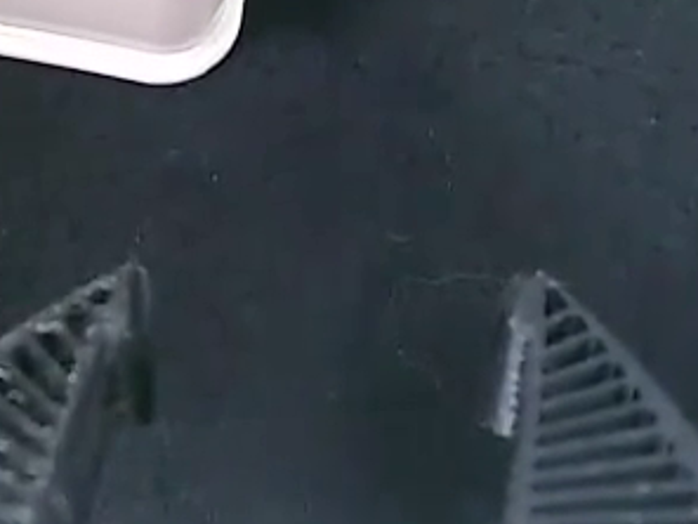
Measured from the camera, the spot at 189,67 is 216 mm away.
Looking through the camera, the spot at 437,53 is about 229 mm away.
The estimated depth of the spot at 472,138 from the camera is 225 mm.
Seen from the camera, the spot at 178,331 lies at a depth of 204 mm.
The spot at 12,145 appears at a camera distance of 207 mm.
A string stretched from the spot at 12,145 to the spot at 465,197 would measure 92 mm.
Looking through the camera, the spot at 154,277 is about 206 mm away.
